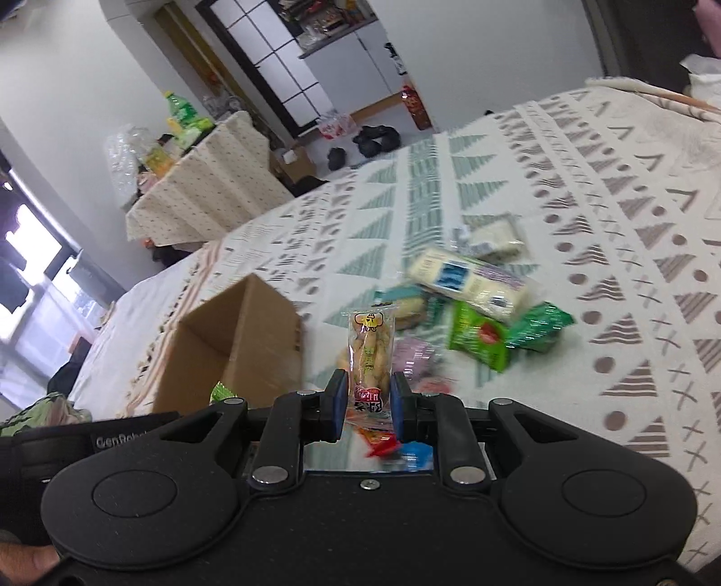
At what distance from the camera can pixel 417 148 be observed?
590 mm

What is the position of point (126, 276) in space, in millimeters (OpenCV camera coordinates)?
(-1375, -115, 1539)

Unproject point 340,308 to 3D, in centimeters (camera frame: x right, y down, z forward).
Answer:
(-3.5, 1.4, 40.0)

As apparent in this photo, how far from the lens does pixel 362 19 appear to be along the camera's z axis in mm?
2100

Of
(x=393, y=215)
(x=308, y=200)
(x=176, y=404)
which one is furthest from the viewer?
(x=308, y=200)

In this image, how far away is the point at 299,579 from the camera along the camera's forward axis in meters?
0.033

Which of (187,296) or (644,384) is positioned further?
(187,296)

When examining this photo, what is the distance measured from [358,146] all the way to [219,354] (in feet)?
5.861

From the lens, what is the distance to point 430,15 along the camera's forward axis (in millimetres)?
1046

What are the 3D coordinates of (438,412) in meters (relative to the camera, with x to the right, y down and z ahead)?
(0.019, 0.031, 0.086)

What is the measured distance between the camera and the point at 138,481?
4.5cm

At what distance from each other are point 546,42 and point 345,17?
6.156ft

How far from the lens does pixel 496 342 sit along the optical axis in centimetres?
24.6

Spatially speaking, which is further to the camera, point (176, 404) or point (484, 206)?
point (484, 206)

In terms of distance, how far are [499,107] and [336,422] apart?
1.651 metres

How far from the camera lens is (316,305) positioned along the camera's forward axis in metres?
0.429

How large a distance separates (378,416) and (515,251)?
25.0 centimetres

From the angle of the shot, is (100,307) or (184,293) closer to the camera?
(184,293)

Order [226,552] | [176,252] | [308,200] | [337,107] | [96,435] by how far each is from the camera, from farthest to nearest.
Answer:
[337,107] > [176,252] > [308,200] > [96,435] > [226,552]

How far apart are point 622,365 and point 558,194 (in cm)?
22.4

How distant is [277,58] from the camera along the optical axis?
98.46 inches

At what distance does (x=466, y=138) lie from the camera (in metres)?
0.522

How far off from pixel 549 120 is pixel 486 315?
1.267 ft
